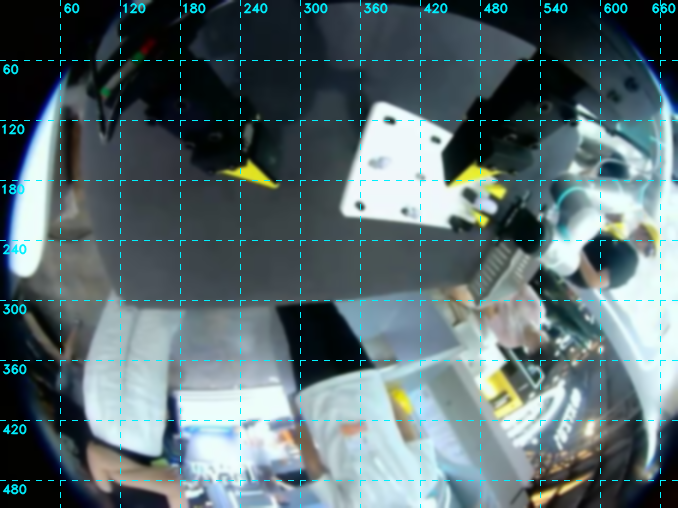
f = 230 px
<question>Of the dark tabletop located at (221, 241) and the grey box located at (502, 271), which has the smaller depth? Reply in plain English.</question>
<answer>Of the dark tabletop located at (221, 241) and the grey box located at (502, 271), the shallower in depth is the dark tabletop.</answer>
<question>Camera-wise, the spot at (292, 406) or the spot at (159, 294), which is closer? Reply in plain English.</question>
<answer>Between the spot at (292, 406) and the spot at (159, 294), the one more in the foreground is the spot at (159, 294).</answer>
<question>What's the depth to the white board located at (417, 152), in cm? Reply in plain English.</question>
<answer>The distance from the camera to the white board located at (417, 152) comes out to 27.5 cm.</answer>
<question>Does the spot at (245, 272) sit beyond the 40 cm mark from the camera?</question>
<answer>no</answer>
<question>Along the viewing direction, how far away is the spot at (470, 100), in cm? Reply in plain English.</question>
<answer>Seen from the camera, the spot at (470, 100) lies at a depth of 24.2 cm.</answer>
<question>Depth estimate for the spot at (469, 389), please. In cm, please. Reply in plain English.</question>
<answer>The range from the camera to the spot at (469, 389) is 193.2 cm.</answer>
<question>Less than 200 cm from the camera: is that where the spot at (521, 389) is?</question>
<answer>no</answer>
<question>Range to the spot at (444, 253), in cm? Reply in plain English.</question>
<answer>The depth of the spot at (444, 253) is 46.8 cm.</answer>
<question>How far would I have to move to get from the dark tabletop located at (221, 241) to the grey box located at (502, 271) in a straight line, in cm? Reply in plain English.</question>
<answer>The 3D distance between the dark tabletop located at (221, 241) and the grey box located at (502, 271) comes to 62.3 cm.</answer>
